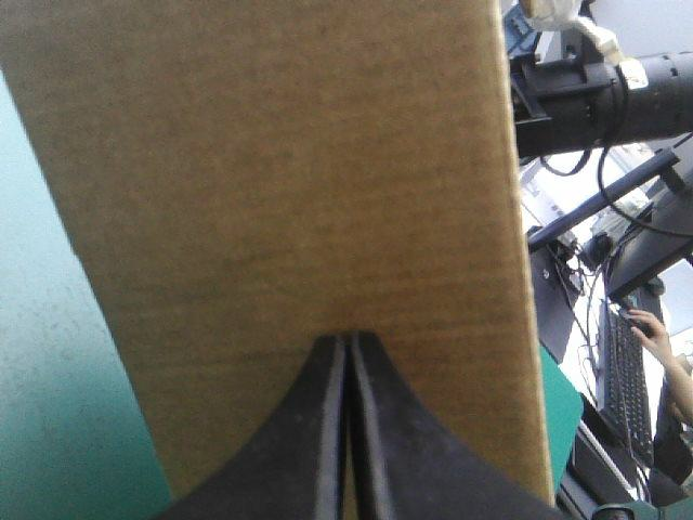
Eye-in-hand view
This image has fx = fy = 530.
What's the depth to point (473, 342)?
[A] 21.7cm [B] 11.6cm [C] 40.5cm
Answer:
[B] 11.6cm
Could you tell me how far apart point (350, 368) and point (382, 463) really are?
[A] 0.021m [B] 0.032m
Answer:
[B] 0.032m
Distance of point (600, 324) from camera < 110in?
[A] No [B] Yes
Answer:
[B] Yes
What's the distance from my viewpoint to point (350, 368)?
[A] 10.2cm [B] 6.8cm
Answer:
[A] 10.2cm
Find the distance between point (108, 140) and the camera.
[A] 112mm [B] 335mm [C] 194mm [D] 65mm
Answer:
[A] 112mm
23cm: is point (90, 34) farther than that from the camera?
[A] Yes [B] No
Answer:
[B] No
